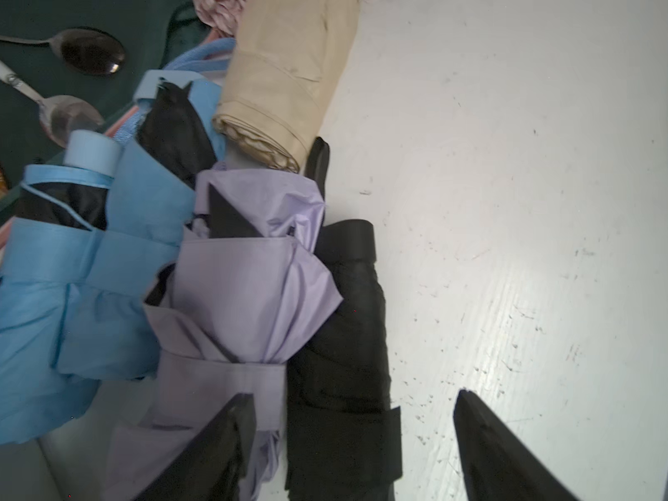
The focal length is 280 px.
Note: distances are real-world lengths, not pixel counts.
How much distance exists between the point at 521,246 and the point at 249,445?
188mm

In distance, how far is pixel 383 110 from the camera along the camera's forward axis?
0.698 feet

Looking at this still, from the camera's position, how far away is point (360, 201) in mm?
204

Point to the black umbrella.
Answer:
[340,347]

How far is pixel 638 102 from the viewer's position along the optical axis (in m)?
0.186

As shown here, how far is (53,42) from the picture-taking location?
0.810 ft

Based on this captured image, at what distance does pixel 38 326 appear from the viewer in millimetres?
166

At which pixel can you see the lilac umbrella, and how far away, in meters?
(244, 277), 0.143 meters

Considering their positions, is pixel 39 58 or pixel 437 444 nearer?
pixel 437 444

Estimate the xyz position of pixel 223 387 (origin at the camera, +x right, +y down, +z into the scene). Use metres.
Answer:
(-0.053, 0.062, 0.142)

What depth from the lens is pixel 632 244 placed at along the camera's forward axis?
0.172 m

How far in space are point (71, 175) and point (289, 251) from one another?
143 mm

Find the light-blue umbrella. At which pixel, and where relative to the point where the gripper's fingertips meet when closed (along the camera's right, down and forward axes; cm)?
(44,303), offset (-16.7, -2.1, 7.3)

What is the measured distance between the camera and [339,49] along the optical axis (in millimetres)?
192

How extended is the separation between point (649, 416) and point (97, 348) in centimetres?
31.2

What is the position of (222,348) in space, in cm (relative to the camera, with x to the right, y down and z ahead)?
(-5.4, 4.5, 14.4)

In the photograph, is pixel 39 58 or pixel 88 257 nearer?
pixel 88 257

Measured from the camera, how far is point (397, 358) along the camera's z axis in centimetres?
18.3

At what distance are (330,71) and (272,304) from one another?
0.484ft
